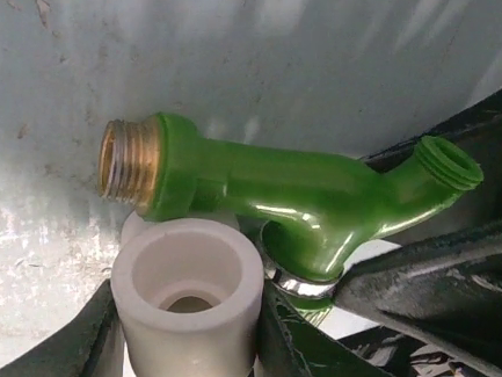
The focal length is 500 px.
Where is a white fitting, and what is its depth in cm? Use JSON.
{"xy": [187, 275], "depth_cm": 12.9}
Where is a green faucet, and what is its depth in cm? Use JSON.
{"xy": [330, 203], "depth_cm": 13.4}
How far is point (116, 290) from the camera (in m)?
0.110
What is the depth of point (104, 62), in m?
0.115
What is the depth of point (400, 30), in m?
0.148
